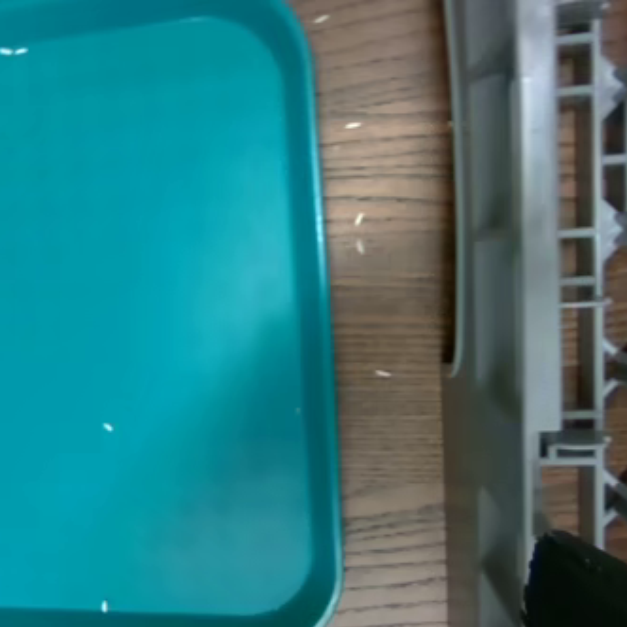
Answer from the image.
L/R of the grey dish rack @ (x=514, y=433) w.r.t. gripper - Right
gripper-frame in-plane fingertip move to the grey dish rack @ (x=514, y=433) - Right 7.8 cm, then down 2.4 cm
